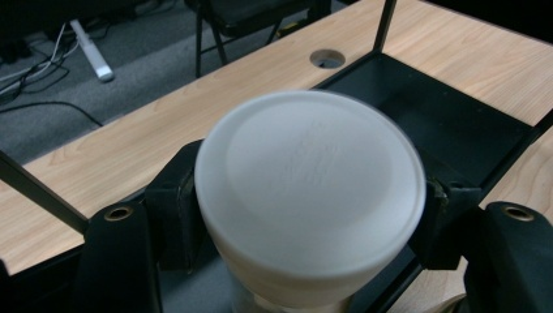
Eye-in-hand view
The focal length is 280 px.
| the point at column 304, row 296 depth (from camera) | 6.9 cm. |
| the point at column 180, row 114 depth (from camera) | 32.6 cm. |
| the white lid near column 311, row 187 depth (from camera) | 7.1 cm. |
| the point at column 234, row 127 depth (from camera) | 8.4 cm. |
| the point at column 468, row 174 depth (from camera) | 25.0 cm. |
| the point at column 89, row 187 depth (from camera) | 26.3 cm. |
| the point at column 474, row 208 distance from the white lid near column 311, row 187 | 4.4 cm. |
